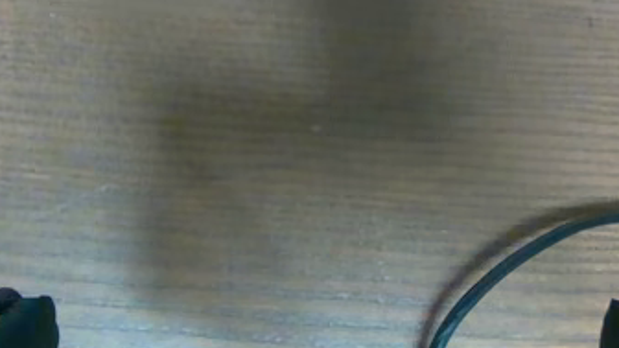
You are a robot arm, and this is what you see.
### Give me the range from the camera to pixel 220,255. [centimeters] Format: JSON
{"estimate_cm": 20.6}

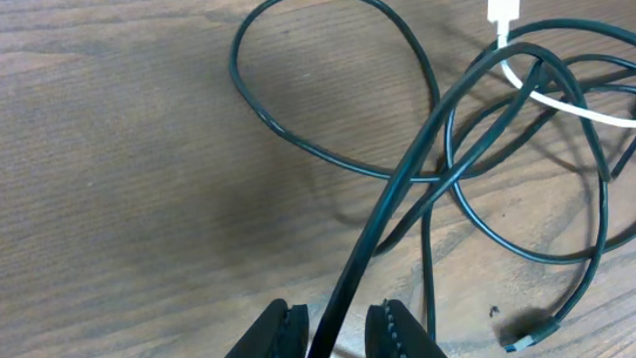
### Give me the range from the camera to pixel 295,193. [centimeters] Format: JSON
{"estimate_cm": 23.1}

